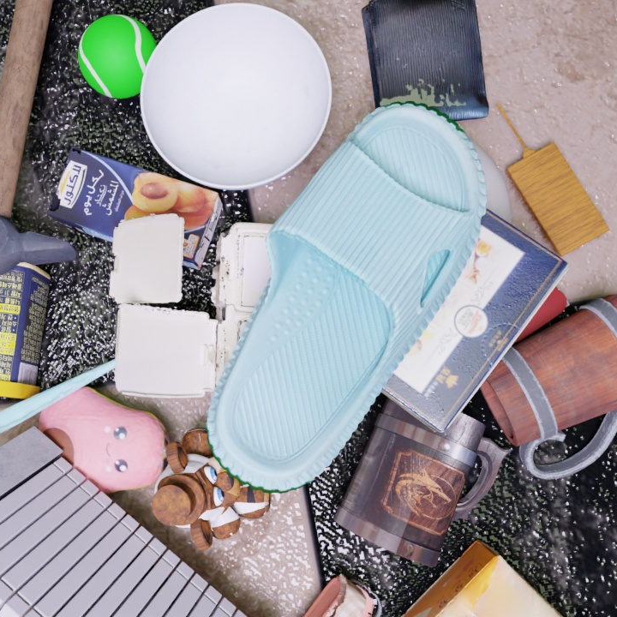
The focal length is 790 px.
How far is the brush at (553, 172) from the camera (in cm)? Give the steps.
Opposite edges: (497, 103), (586, 243)
Actual size across the view ≈ 13.2 cm
Size in the image = sqrt((586 - 497)^2 + (243 - 103)^2) = 166 px
Depth = focal length * actual size / size in the image = 790 * 13.2 / 166 = 62.8 cm
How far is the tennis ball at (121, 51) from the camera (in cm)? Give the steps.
Opposite edges: (116, 14), (116, 99)
Actual size across the view ≈ 6.9 cm
Size in the image = 99 - 14 = 85 px
Depth = focal length * actual size / size in the image = 790 * 6.9 / 85 = 64.1 cm
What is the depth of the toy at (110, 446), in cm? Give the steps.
Opposite edges: (61, 399), (156, 482)
Actual size across the view ≈ 9.8 cm
Size in the image = sqrt((156 - 61)^2 + (482 - 399)^2) = 126 px
Depth = focal length * actual size / size in the image = 790 * 9.8 / 126 = 61.4 cm
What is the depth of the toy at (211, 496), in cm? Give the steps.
Opposite edges: (173, 441), (252, 518)
Actual size across the view ≈ 8.1 cm
Size in the image = sqrt((252 - 173)^2 + (518 - 441)^2) = 110 px
Depth = focal length * actual size / size in the image = 790 * 8.1 / 110 = 58.2 cm
